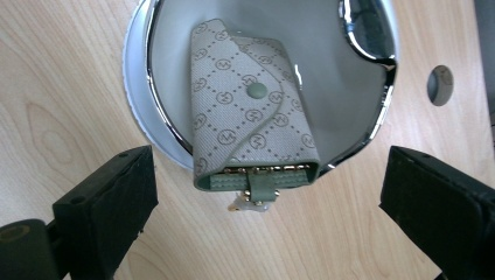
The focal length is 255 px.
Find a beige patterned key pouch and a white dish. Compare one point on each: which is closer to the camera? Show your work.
Beige patterned key pouch: pixel (251, 117), depth ~ 12.4 cm
White dish: pixel (349, 76), depth ~ 14.8 cm
Depths: 12.4 < 14.8
Answer: beige patterned key pouch
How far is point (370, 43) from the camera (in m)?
0.11
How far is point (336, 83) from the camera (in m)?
0.16
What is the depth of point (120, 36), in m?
0.18
